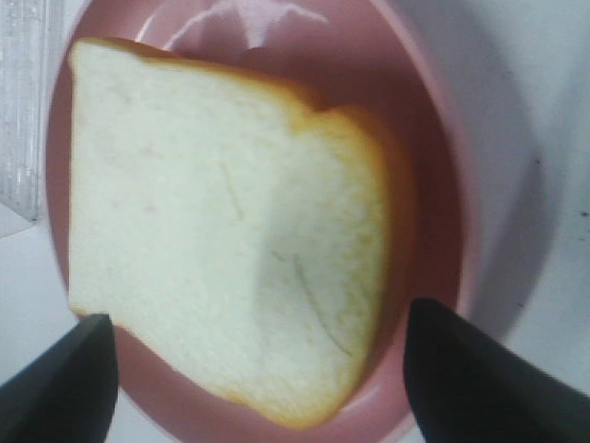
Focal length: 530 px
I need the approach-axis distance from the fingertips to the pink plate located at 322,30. ~8.8 cm.
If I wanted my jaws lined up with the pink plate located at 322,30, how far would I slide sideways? Right: 2.6 cm.
